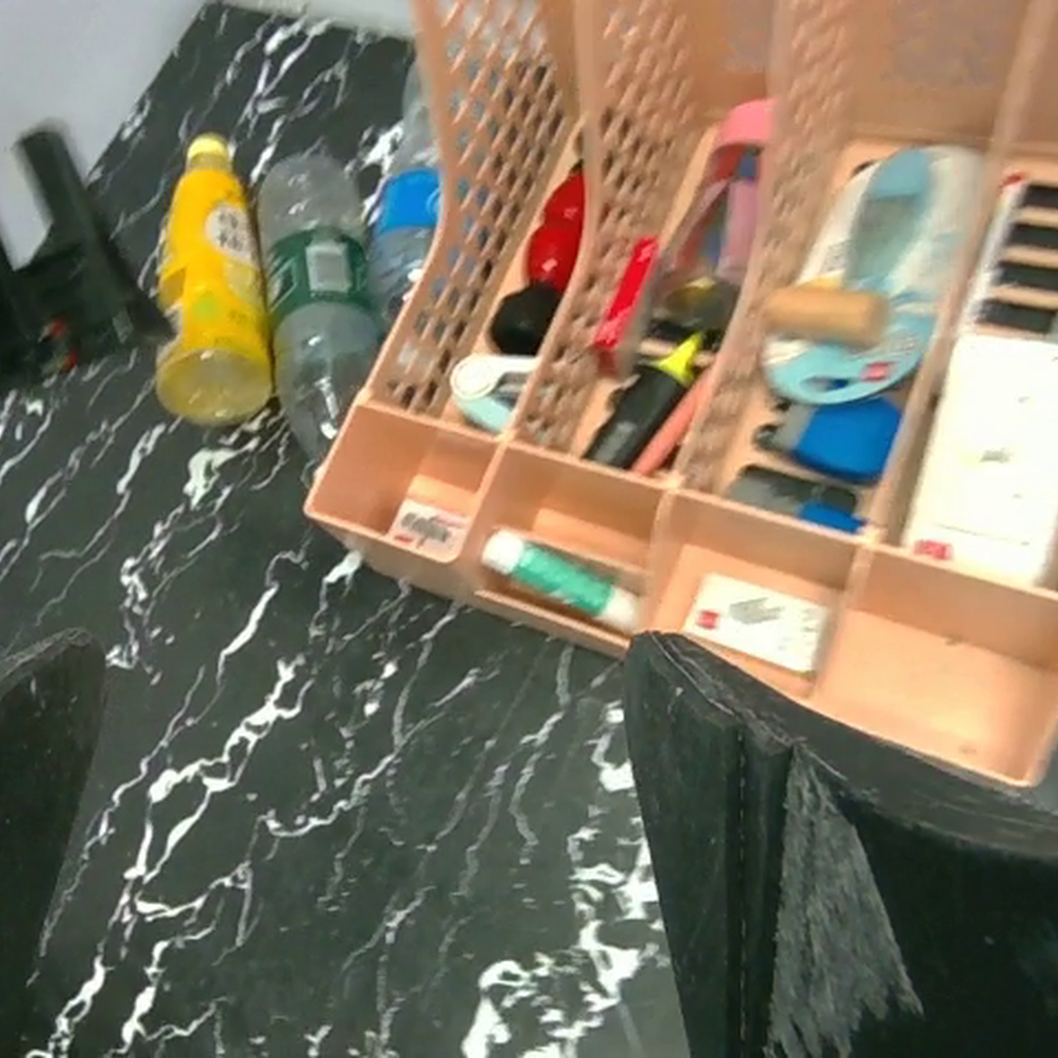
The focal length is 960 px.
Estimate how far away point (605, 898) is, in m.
0.444
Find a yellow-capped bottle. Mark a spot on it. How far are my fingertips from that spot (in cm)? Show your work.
Where the fingertips would meet: at (359, 648), depth ≈ 14.9 cm
Yellow-capped bottle: at (214, 375), depth ≈ 56.3 cm
Forward = object depth - fingertip depth = 56.3 - 14.9 = 41.4 cm
Right of the fingertips ≈ -10.8 cm
Down from the fingertips ≈ -11.3 cm
Straight-line distance = sqrt(forward^2 + right^2 + down^2) = sqrt(41.4^2 + (-10.8)^2 + (-11.3)^2) = 44.3 cm
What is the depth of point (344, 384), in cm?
53.9
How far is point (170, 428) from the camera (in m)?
0.630
